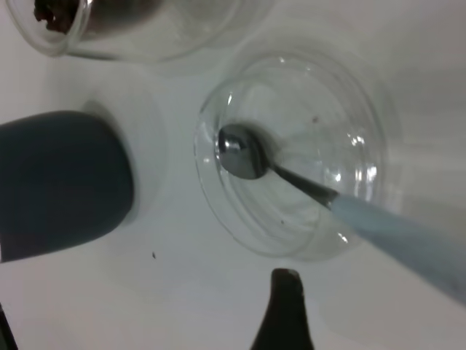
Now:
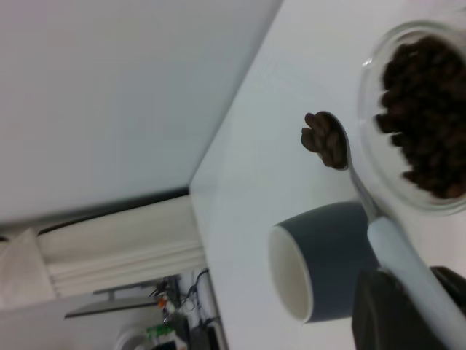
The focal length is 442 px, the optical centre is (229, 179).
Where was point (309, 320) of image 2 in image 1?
[5, 253]
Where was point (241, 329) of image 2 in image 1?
[15, 301]
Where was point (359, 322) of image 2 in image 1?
on the gripper
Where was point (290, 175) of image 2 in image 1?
[24, 101]
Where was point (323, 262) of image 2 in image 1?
[13, 177]
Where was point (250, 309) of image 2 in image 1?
[18, 275]
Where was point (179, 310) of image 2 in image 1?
out of view
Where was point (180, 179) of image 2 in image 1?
out of view
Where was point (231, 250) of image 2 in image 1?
out of view
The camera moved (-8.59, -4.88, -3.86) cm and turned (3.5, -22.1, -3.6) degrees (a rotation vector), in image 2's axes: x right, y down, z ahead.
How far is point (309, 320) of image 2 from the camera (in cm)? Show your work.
In image 1: (5, 253)
Lens distortion: small
Corrected for the turn = (5, 253) rotated by (-3.5, 22.1, 3.6) degrees = (186, 264)
Shift in x = 186 − 309 = -123 px
Pixels from centre = 186 − 229 = -43 px
Depth = (focal length × move right − pixels from centre × move ahead) / shift = (442 × (-8.59) − (-43) × (-3.86)) / (-123) = (-3796.78 − 165.98) / (-123) = -3962.76 / (-123) = 32.2 cm
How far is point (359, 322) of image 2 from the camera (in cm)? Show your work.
In image 1: it moves with the camera, so can't triangulate
Depth ≈ 12.2 cm
